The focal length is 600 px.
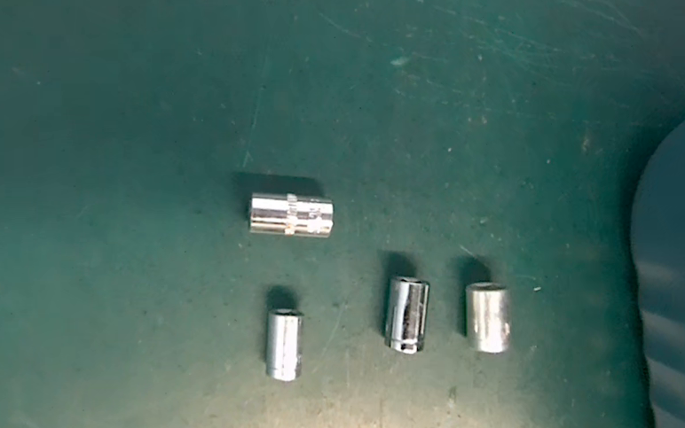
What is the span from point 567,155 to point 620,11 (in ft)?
0.162

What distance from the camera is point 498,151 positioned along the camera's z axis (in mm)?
198

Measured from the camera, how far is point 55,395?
0.586 ft

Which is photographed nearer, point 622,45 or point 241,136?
point 241,136

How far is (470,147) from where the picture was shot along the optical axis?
0.196 meters

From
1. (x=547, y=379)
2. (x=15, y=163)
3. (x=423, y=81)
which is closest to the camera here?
(x=15, y=163)

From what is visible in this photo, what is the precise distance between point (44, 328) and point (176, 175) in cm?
5.7

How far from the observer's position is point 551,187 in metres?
0.203

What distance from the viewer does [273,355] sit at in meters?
0.186

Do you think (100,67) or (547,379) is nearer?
(100,67)

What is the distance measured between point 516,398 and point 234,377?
0.095 metres

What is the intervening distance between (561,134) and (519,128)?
1.5 centimetres

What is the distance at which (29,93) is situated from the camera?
16.7cm

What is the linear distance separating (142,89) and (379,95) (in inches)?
2.88

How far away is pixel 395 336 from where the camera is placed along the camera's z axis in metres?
0.189

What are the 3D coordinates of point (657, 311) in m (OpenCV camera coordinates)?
(0.098, 0.028, 0.196)

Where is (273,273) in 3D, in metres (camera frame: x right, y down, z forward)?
(-0.022, 0.017, 0.188)

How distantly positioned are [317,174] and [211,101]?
39 mm

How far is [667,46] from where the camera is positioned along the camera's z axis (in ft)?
0.677

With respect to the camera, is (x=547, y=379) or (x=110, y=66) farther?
(x=547, y=379)

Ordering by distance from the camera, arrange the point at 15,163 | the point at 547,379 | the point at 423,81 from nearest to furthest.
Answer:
1. the point at 15,163
2. the point at 423,81
3. the point at 547,379

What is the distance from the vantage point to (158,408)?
0.608 feet

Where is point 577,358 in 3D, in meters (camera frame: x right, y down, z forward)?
(0.079, 0.045, 0.212)
